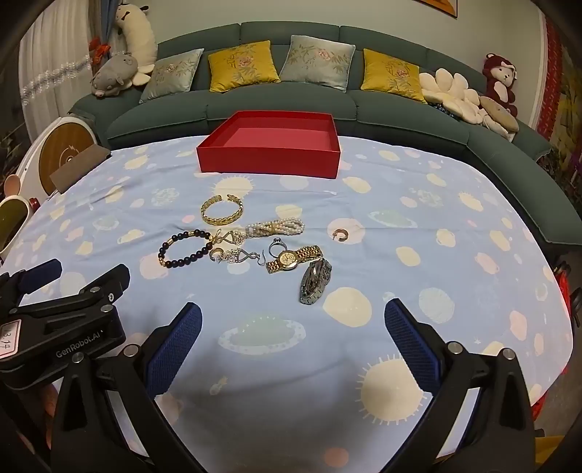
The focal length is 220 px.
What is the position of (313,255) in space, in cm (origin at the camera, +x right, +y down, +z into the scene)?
(2.4, 2.1, 24.0)

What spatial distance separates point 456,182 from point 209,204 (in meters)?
0.493

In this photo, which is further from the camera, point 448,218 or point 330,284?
point 448,218

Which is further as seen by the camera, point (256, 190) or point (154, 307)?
point (256, 190)

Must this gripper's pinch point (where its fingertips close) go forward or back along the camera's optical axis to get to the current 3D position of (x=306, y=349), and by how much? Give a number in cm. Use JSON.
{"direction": "forward", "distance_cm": 4.2}

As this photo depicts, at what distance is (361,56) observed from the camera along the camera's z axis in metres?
1.076

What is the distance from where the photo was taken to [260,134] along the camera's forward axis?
0.489 m

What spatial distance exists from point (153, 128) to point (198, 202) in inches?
38.08

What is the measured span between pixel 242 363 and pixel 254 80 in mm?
1362

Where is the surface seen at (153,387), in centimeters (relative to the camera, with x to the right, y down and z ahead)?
(-4.8, 5.2, 5.3)

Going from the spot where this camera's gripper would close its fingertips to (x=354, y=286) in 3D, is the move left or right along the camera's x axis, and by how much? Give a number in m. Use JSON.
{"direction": "right", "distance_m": 0.063}

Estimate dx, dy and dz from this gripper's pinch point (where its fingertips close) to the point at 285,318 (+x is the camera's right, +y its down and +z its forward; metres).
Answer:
(-0.006, 0.038, 0.063)

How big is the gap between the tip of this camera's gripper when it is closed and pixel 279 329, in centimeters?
7.2

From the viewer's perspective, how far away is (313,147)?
0.443m

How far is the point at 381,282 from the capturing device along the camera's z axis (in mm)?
220

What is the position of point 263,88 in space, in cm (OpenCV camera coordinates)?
(-14.3, -77.1, 98.2)

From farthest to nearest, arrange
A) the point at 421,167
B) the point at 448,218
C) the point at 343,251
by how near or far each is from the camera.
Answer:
the point at 421,167 → the point at 448,218 → the point at 343,251

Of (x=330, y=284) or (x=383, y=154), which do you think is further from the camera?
(x=383, y=154)

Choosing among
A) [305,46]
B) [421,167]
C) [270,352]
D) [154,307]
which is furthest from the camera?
[305,46]

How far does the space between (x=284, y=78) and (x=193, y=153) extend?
3.513 feet

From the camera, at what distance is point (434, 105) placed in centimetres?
100.3

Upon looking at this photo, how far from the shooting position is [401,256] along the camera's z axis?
0.801 feet

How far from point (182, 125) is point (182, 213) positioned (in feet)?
2.902

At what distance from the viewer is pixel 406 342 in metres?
0.081

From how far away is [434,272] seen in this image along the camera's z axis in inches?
8.92

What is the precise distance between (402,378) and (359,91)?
1326 mm

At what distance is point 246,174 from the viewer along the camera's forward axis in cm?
35.9
